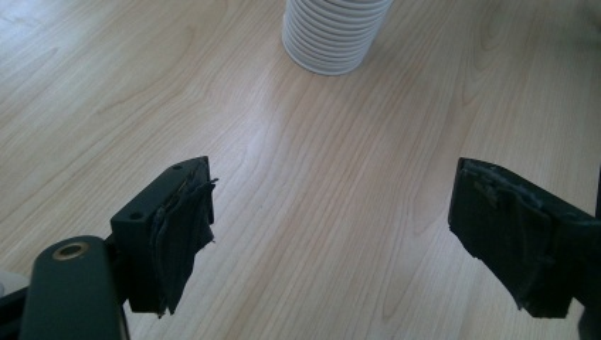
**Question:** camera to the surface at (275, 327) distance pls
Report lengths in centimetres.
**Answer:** 17.3 cm

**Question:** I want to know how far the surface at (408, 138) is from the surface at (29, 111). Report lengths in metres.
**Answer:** 0.261 m

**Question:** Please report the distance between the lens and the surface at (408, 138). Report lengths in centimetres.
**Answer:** 23.7 cm

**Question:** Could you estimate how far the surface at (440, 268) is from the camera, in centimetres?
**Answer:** 20.2 cm

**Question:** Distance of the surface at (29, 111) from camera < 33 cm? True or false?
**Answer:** true

